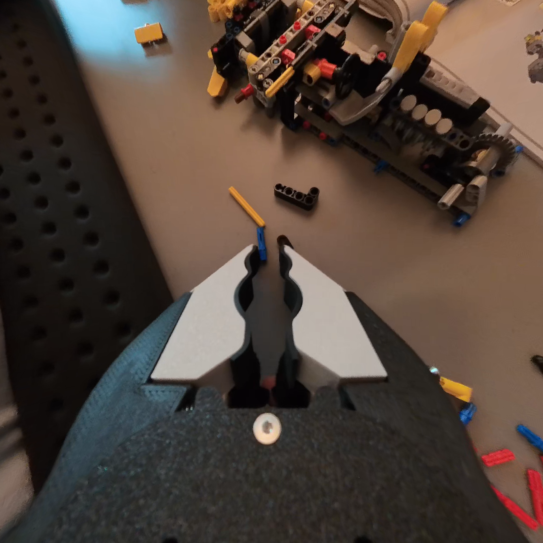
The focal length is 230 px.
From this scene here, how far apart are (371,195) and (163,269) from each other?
16.0cm

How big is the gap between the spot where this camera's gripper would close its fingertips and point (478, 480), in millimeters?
128

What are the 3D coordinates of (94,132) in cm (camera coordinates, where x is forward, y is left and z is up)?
(17.7, 13.8, 10.8)

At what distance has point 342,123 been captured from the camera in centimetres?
16.0

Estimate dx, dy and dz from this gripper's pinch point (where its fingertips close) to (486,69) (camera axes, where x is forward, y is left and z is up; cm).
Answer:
(2.4, -16.7, 14.1)

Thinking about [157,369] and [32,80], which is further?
[32,80]

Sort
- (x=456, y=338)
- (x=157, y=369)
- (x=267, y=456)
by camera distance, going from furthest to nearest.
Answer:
(x=456, y=338)
(x=157, y=369)
(x=267, y=456)

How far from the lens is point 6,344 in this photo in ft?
0.448

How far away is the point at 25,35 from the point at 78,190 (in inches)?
6.32

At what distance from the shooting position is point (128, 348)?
0.072 m

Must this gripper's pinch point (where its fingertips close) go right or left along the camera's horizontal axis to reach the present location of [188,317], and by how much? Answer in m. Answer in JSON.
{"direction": "left", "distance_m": 0.029}

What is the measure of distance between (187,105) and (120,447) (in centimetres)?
23.4

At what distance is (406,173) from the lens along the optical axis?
0.519 ft

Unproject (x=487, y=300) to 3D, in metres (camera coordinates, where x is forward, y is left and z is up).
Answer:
(0.145, -0.137, -0.018)

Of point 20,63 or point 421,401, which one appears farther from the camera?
point 20,63

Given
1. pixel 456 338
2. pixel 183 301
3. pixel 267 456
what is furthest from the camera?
pixel 456 338

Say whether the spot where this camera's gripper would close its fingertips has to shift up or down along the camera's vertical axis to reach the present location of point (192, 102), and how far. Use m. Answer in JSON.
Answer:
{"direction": "up", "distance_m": 0.129}

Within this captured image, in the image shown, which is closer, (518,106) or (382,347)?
(382,347)

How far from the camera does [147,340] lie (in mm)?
74

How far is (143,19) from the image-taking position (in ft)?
0.718

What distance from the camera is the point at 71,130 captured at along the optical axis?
0.558 feet

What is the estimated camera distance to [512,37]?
181mm

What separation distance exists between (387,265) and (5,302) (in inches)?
9.69

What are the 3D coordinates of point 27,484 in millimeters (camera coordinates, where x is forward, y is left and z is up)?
(122, 130, -113)

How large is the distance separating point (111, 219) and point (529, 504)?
294mm

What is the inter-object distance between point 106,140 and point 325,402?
246mm

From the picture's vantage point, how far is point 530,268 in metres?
0.147
